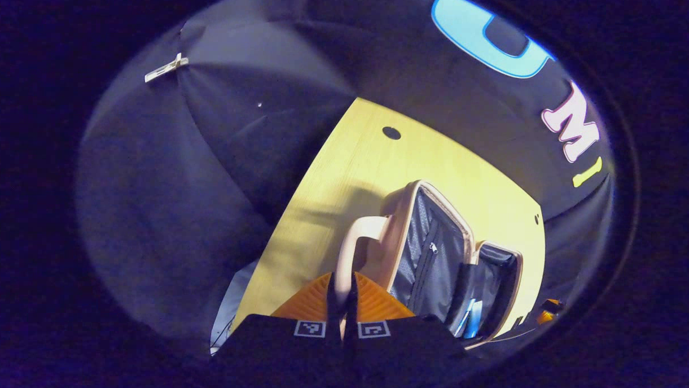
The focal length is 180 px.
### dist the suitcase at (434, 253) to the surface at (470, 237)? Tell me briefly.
roughly 10.4 cm

